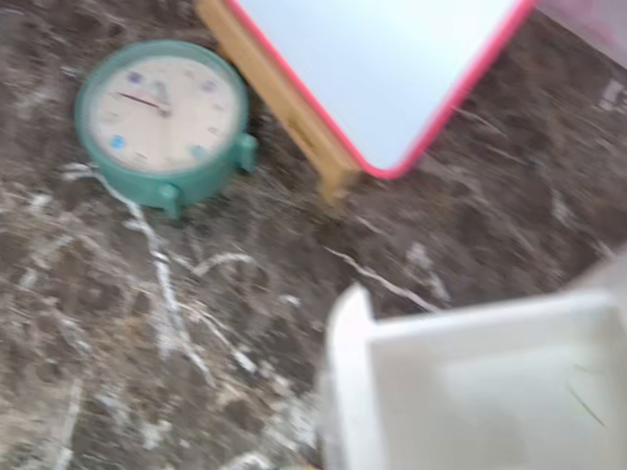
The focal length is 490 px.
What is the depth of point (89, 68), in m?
0.426
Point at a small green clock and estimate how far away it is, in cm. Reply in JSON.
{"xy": [163, 99], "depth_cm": 37.9}
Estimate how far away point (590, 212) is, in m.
0.392
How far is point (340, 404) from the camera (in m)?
0.176
